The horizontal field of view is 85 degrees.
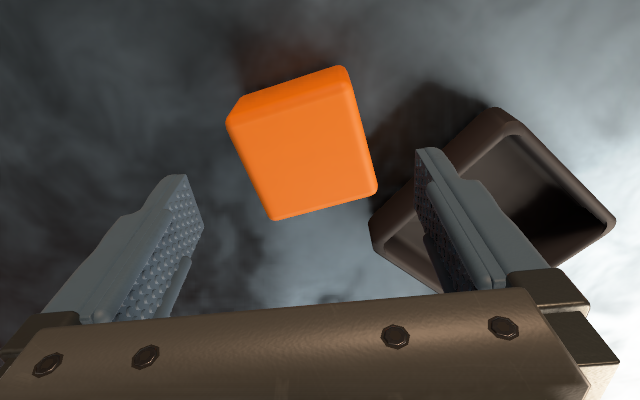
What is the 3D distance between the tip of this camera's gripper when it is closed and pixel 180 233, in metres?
0.053

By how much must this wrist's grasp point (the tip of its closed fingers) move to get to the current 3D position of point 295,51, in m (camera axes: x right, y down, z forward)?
(-0.008, -0.089, 0.069)

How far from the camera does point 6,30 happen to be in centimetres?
21.5

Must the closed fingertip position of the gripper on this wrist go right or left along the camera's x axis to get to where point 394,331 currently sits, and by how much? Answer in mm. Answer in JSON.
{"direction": "right", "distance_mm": 20}

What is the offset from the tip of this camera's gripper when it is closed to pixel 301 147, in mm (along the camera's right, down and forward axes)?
(-3, -26, 50)

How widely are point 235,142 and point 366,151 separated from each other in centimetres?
7.6

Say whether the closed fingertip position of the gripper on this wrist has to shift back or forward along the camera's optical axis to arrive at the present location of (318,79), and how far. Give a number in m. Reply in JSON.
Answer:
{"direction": "forward", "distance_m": 0.051}

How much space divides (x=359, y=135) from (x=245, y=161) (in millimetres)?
68

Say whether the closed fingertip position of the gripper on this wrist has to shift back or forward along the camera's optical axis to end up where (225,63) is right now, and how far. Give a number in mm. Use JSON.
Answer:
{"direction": "forward", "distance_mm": 73}

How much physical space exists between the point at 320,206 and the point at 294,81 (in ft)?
0.261

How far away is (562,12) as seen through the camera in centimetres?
21.2

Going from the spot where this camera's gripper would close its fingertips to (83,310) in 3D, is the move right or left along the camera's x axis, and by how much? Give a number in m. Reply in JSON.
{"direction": "left", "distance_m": 0.051}

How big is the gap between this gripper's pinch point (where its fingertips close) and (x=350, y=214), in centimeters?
14.0

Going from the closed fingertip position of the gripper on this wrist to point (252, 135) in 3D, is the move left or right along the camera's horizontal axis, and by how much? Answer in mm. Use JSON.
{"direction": "left", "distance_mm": 31}

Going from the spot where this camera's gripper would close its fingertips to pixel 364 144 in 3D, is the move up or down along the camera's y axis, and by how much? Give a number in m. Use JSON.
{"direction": "up", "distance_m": 0.028}

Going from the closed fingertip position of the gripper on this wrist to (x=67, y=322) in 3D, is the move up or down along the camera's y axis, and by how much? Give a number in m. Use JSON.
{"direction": "down", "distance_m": 0.033}

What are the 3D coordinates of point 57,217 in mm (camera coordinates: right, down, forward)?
(-214, 14, 288)

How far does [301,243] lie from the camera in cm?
30.4

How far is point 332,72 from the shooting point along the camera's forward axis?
0.208 m

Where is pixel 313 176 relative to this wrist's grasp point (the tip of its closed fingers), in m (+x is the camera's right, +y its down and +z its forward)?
(0.003, -0.010, 0.060)
